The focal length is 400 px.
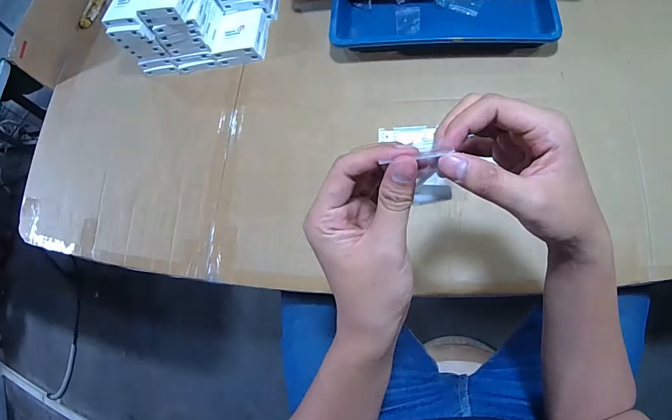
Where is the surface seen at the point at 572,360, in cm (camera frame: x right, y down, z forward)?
(20.4, 14.3, 29.8)

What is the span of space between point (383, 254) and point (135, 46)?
2.055 feet

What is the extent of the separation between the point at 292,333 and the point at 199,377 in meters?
0.88

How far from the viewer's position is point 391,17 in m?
0.59

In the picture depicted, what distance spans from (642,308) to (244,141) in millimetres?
661

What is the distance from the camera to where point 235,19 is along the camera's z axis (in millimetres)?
629

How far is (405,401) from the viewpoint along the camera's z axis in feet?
1.52

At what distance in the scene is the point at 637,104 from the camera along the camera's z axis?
451 mm

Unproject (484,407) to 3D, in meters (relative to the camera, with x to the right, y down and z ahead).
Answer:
(0.172, 0.248, 0.428)

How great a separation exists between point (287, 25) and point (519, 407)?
0.68 meters

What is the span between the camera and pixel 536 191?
0.22 metres

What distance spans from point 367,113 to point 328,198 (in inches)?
13.34

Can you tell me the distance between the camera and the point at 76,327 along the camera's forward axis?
4.827 feet

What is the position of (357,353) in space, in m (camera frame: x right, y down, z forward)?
(0.014, 0.106, 0.286)

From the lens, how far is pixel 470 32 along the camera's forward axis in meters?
0.55

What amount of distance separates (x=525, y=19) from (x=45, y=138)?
101.2 centimetres

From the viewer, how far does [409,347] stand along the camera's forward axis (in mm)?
543

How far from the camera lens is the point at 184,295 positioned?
1335 millimetres
